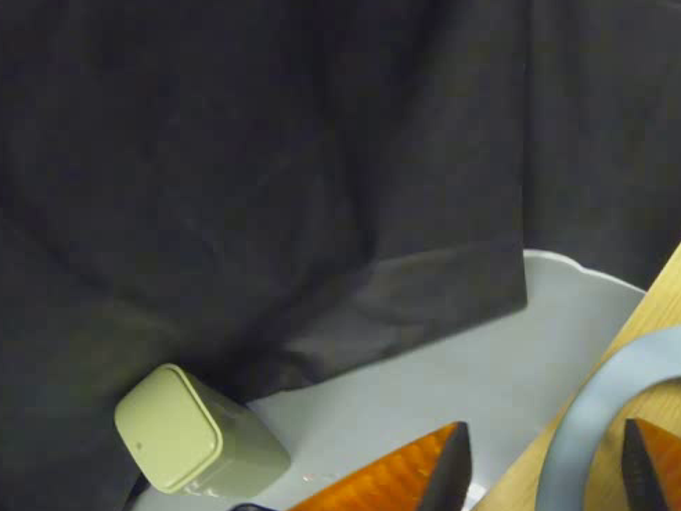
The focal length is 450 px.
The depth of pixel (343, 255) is 66.9 cm.
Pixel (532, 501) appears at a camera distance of 13.1 cm.
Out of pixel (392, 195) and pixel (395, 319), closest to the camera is pixel (392, 195).
